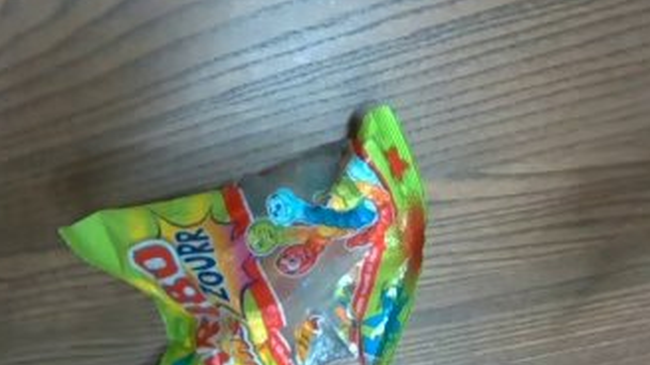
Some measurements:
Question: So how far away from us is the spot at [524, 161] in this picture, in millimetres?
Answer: Approx. 357 millimetres.

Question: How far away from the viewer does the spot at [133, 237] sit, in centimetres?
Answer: Approx. 28 centimetres.

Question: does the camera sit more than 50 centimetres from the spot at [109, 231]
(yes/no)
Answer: No.

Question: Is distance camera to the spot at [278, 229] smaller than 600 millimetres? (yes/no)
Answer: Yes.

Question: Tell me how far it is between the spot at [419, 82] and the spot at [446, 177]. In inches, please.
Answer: Approx. 2 inches.

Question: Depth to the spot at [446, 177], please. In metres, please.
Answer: Approx. 0.35 metres.

